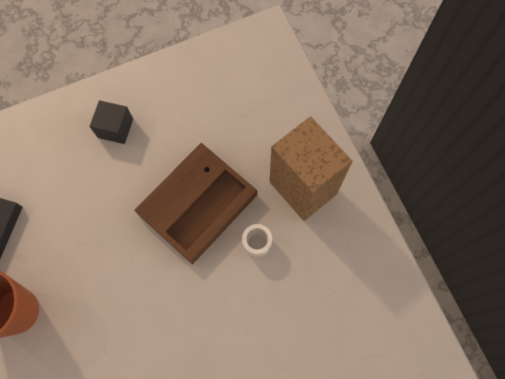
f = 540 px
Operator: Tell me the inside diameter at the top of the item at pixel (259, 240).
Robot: Approximately 2.3 centimetres.
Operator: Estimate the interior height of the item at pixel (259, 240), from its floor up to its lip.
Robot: Approximately 2.5 centimetres.
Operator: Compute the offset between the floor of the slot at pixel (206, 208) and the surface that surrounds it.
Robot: Approximately 1.5 centimetres.
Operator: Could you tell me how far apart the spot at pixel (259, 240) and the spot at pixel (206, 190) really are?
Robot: Approximately 8.3 centimetres.
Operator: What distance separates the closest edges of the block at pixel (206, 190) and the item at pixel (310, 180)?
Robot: Approximately 2.1 centimetres.
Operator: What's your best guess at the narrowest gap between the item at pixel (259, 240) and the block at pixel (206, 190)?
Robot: Approximately 2.2 centimetres.
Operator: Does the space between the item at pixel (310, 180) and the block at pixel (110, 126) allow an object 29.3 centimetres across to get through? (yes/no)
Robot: No.
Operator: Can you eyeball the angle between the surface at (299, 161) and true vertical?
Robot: Approximately 90 deg.
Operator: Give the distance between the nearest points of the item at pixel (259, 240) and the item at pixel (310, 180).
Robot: Approximately 4.1 centimetres.
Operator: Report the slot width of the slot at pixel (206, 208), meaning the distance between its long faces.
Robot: Approximately 3.2 centimetres.
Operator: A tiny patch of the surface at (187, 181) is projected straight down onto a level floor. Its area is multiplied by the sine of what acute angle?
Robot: Approximately 90 deg.
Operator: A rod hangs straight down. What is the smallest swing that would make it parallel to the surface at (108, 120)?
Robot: Approximately 90 deg.
